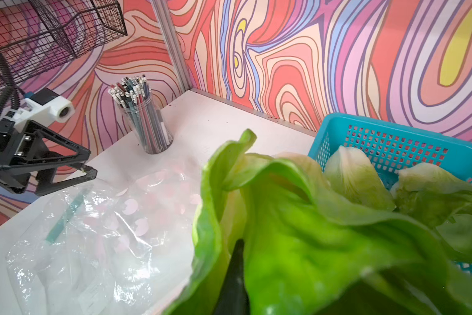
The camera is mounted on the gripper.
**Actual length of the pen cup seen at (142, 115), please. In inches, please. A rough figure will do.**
close to 6in

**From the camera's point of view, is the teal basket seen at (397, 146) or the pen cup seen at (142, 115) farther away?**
The pen cup, I'd say.

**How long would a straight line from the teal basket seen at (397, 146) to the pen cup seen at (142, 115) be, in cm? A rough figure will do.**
~57cm

